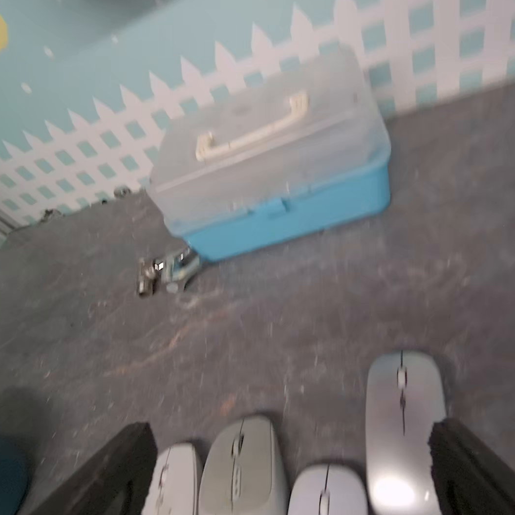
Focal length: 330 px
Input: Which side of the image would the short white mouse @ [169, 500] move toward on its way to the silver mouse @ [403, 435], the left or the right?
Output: right
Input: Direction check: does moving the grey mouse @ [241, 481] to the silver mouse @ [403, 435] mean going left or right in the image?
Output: right
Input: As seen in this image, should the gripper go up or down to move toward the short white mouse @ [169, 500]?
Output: down
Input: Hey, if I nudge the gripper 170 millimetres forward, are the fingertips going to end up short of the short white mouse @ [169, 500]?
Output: no
